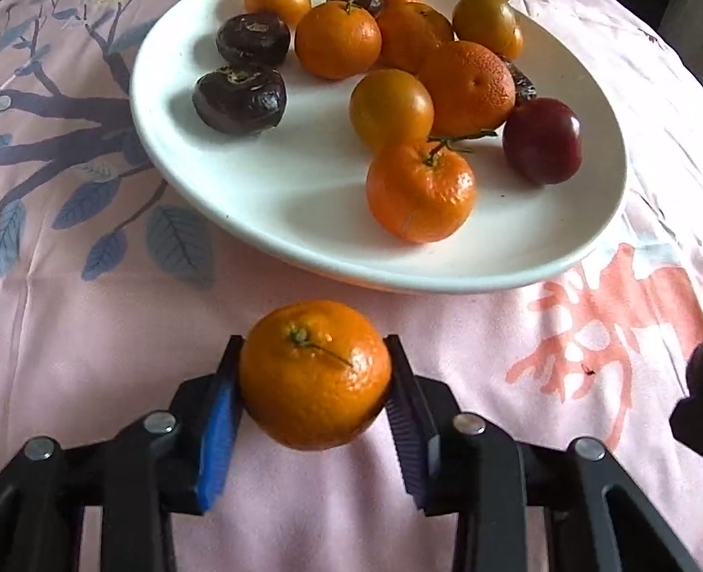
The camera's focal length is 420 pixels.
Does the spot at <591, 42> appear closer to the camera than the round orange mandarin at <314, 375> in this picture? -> no
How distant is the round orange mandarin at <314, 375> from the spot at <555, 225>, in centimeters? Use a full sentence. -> The spot at <555, 225> and the round orange mandarin at <314, 375> sit about 13.0 cm from each other.
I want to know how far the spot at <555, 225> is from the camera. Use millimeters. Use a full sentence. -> The spot at <555, 225> appears at a camera distance of 166 mm.
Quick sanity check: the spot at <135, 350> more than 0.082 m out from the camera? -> yes
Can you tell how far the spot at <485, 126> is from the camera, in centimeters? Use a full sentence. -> The spot at <485, 126> appears at a camera distance of 17.0 cm.
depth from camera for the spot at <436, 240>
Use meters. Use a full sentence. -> From where the picture was taken, the spot at <436, 240> is about 0.151 m away.
